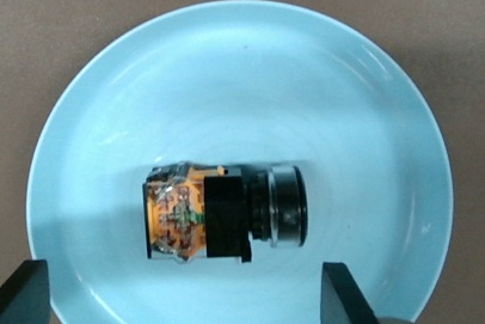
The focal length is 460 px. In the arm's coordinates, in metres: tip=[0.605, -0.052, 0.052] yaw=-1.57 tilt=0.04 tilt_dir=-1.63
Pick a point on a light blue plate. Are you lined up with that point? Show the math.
Light blue plate: at (232, 80)
Going straight down, the gripper lands at: (186, 257)
Gap right in the image ≈ 0.021 m
Gap up in the image ≈ 0.072 m
Image right, in the arm's axes = (cos(yaw), sin(yaw)) = (cos(-1.57), sin(-1.57)) = (0.001, -1.000)
Image up, in the arm's axes = (-sin(yaw), cos(yaw)) = (1.000, 0.001)
Move = gap right · image right + gap up · image up = 0.021 · (0.001, -1.000) + 0.072 · (1.000, 0.001) = (0.072, -0.021) m
Target = tip + move = (0.605, -0.052) + (0.072, -0.021) = (0.677, -0.073) m
Distance to move = √(0.072² + (-0.021)²) = 0.075 m
Lined up (within 0.02 m)? 0.075 ≥ 0.02, so no
